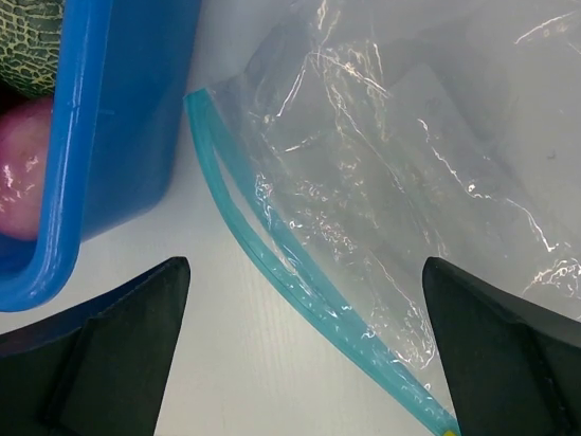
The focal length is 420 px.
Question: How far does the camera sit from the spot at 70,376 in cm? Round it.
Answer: Maybe 8 cm.

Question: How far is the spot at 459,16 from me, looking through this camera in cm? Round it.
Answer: I'd say 24 cm.

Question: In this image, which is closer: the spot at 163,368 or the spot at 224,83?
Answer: Looks like the spot at 163,368.

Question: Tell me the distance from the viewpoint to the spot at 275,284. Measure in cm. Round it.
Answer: The camera is 29 cm from the spot at 275,284.

